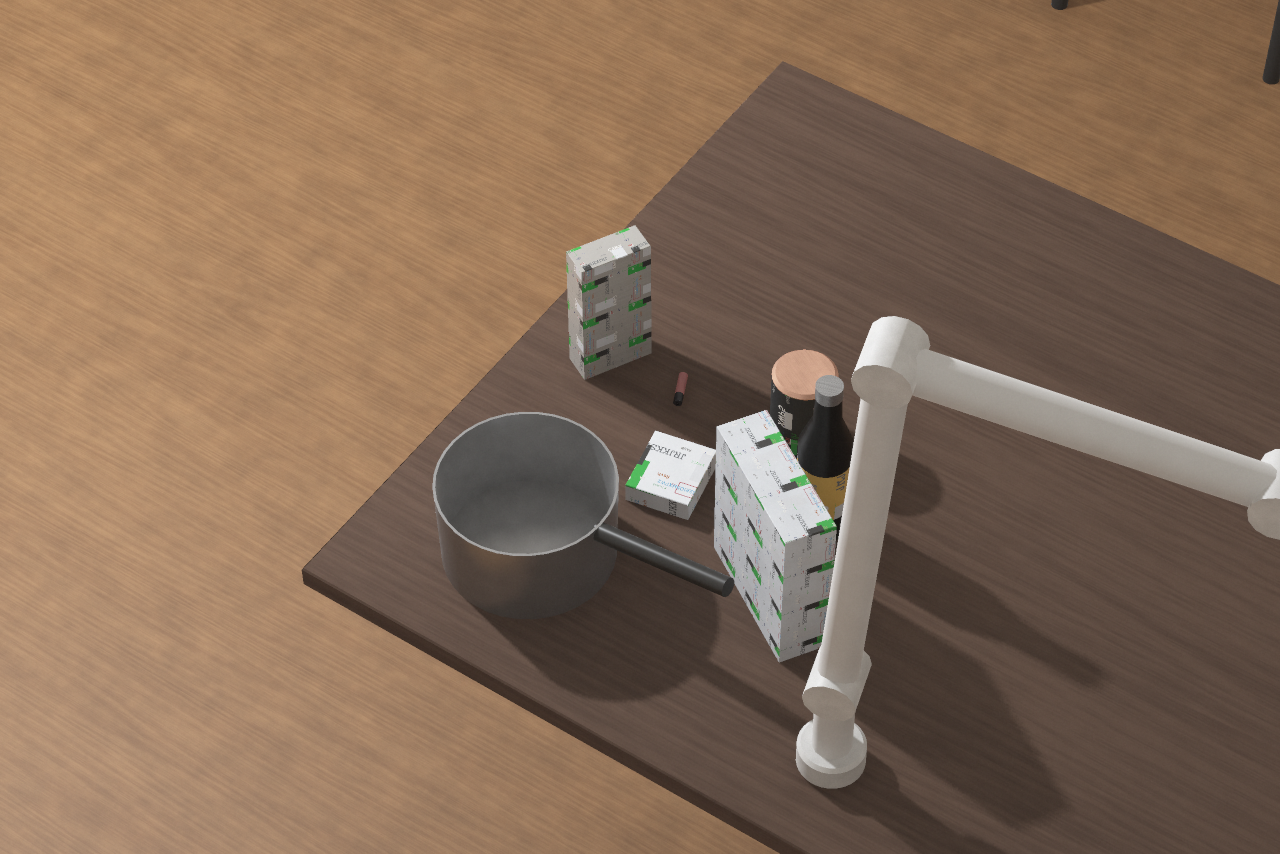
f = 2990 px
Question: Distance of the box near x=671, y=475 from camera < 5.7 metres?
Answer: yep

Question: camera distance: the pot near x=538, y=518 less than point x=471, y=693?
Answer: yep

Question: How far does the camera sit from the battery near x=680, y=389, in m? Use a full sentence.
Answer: The battery near x=680, y=389 lies at roughly 3.42 metres from the camera.

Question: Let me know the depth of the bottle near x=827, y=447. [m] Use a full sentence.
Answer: The bottle near x=827, y=447 has a depth from the camera of 3.17 metres.

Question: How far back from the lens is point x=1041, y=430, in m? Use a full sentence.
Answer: The distance from the camera to point x=1041, y=430 comes out to 2.61 metres.

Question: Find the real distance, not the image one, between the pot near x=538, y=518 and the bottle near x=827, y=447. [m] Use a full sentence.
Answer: A string stretched from the pot near x=538, y=518 to the bottle near x=827, y=447 would measure 0.35 metres.

